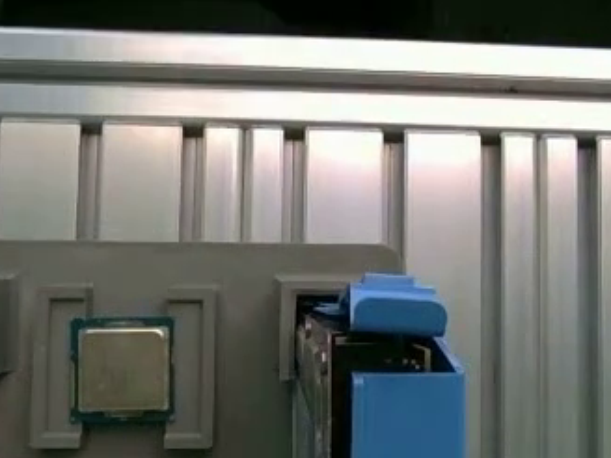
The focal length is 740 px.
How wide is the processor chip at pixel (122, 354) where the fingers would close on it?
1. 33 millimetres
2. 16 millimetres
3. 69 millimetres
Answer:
1.
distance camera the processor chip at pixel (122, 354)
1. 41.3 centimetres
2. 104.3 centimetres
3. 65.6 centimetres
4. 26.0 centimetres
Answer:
4.
